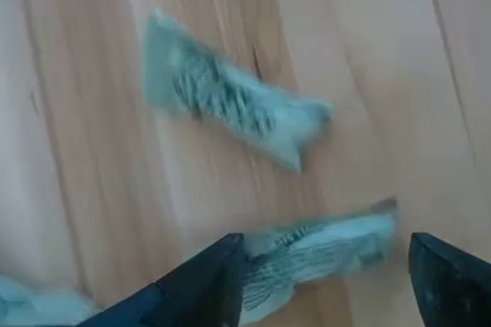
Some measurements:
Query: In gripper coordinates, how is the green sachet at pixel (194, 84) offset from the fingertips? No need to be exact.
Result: left: 4 centimetres, then up: 4 centimetres, then forward: 2 centimetres
